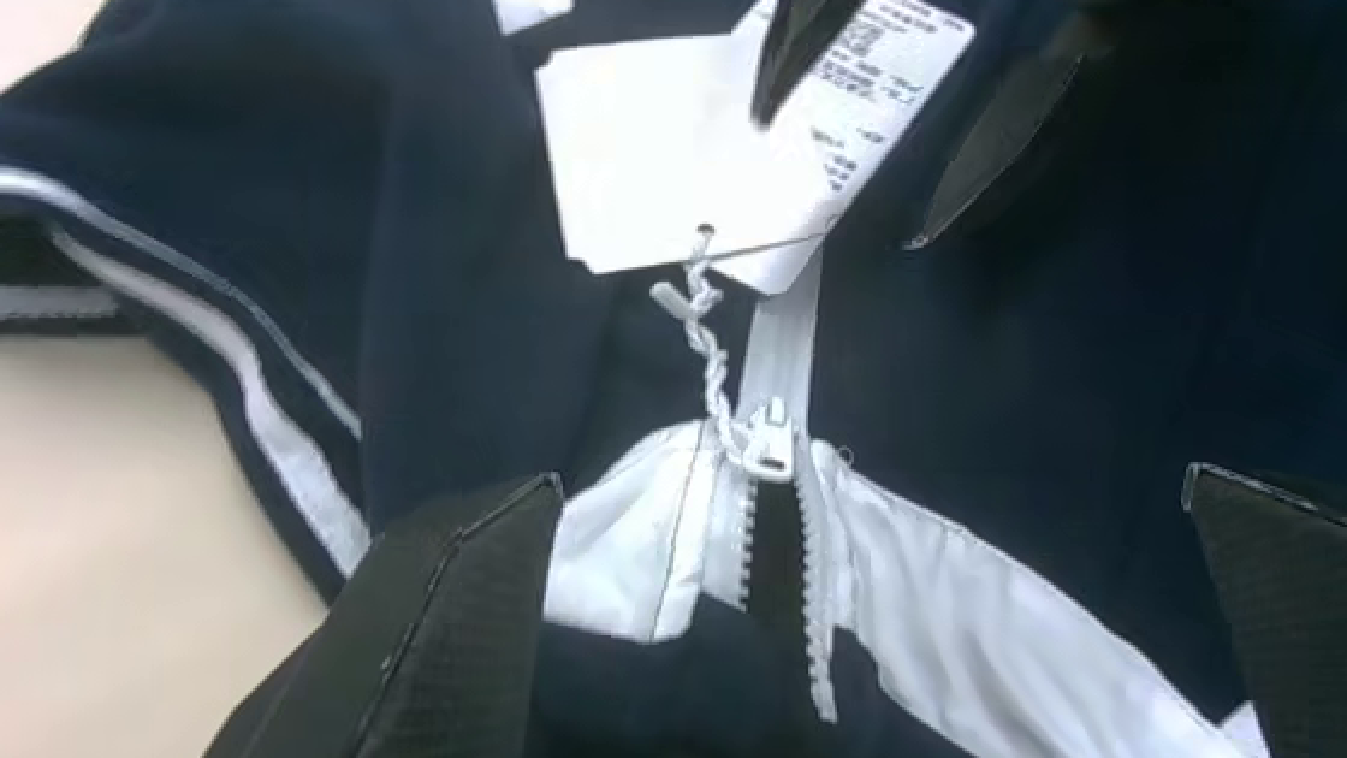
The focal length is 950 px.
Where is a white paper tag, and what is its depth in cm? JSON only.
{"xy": [655, 167], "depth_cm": 24.6}
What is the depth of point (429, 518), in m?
0.081
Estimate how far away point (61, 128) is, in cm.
22.2
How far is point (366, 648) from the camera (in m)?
0.065
